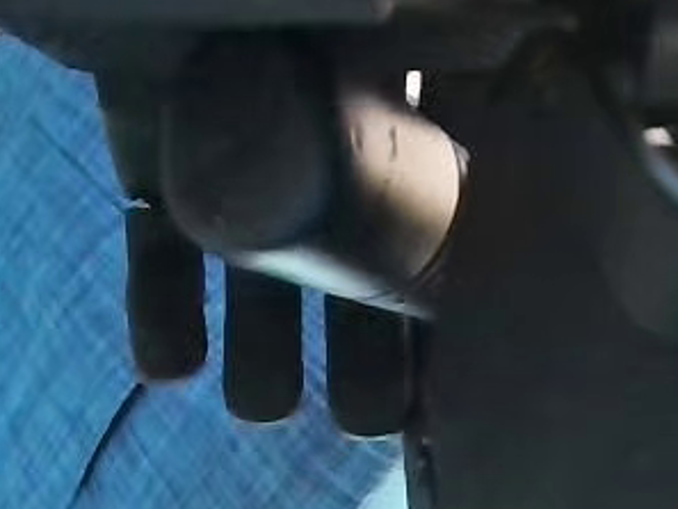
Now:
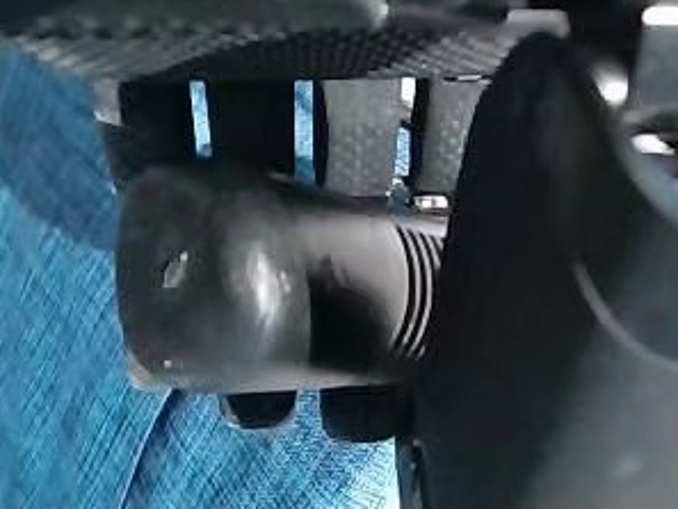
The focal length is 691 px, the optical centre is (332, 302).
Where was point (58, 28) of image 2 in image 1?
on the gripper
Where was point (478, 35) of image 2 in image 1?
on the gripper
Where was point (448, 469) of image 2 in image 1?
on the gripper
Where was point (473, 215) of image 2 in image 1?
on the gripper
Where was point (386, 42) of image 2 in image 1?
on the gripper
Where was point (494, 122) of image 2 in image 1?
on the gripper
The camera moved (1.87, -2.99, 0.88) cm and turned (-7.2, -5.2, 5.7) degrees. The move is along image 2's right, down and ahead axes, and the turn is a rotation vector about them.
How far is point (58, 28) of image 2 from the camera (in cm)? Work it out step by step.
In image 1: it moves with the camera, so can't triangulate
Estimated depth ~ 6.0 cm
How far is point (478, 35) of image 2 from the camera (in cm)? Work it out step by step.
In image 1: it moves with the camera, so can't triangulate
Estimated depth ~ 6.7 cm
